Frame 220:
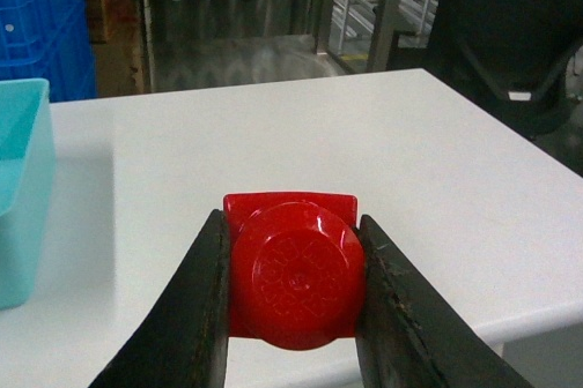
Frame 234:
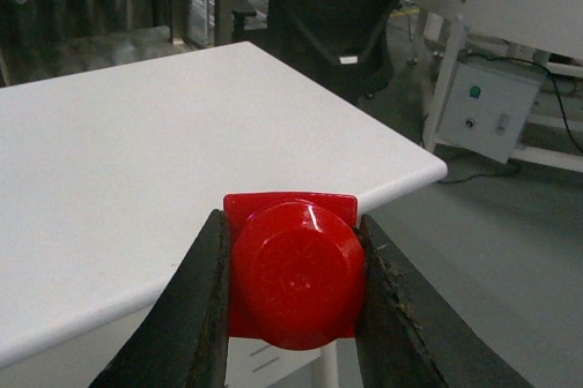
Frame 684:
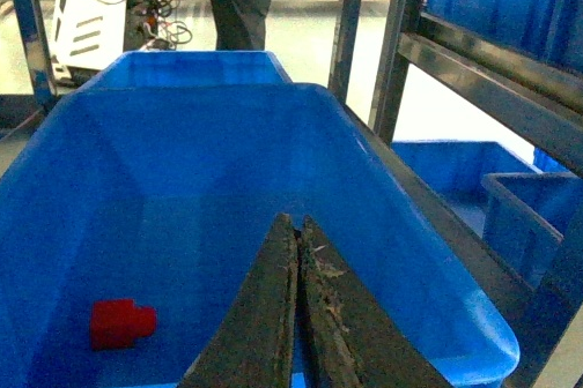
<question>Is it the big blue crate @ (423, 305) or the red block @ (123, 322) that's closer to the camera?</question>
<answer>The big blue crate.</answer>
